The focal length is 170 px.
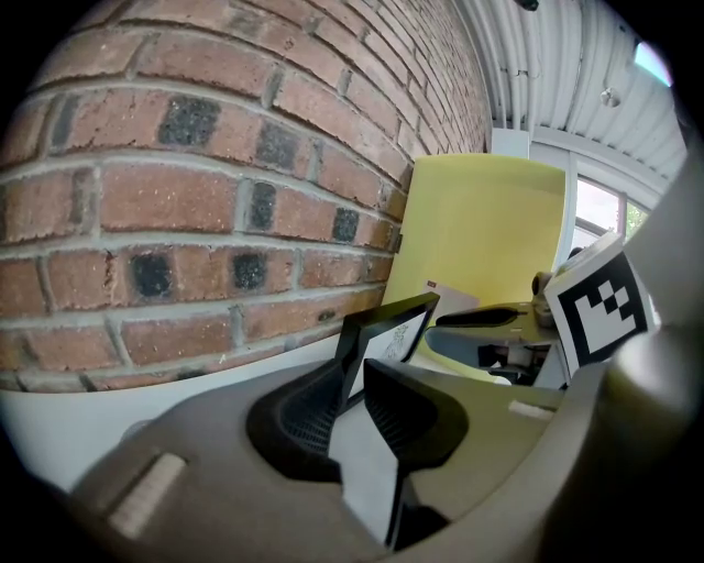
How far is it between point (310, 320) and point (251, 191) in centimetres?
16.5

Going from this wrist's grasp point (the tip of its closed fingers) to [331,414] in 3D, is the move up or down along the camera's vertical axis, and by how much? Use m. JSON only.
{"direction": "down", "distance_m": 0.028}

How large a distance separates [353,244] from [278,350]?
172 mm

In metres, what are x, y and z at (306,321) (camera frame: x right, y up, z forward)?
(-0.059, -0.055, 0.212)

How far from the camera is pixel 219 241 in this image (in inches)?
4.46

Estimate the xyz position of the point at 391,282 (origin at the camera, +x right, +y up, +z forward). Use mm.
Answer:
(77, -4, 310)

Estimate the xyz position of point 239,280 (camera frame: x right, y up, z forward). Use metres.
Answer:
(-0.102, -0.001, 0.135)

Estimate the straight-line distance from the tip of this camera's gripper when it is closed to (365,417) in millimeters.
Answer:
87

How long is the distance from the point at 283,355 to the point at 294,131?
25.1 cm

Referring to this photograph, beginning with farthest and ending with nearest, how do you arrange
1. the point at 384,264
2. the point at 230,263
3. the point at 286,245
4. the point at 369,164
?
the point at 384,264 > the point at 369,164 > the point at 286,245 > the point at 230,263

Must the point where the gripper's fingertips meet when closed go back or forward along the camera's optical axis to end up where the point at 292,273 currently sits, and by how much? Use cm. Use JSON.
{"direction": "forward", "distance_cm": 6.4}

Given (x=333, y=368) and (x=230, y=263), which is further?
(x=230, y=263)

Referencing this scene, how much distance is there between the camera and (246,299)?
146 mm

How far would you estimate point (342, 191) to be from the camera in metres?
0.18

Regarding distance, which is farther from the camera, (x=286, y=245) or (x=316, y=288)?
(x=316, y=288)

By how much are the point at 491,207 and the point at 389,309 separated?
8.12 inches

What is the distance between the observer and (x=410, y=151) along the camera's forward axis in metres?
0.25

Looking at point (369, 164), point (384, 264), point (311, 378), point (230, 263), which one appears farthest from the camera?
point (384, 264)

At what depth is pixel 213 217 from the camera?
104 millimetres

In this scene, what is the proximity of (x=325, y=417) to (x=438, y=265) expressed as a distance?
9.51 inches

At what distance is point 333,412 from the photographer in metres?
0.09

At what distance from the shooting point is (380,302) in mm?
338

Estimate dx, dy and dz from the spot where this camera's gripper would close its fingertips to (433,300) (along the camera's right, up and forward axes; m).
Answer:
(0.078, 0.032, 0.050)

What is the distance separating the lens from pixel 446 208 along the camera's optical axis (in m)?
0.22

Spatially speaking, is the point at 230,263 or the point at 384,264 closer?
the point at 230,263

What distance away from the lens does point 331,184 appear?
16.9 cm

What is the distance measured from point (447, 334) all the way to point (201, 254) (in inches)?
8.66
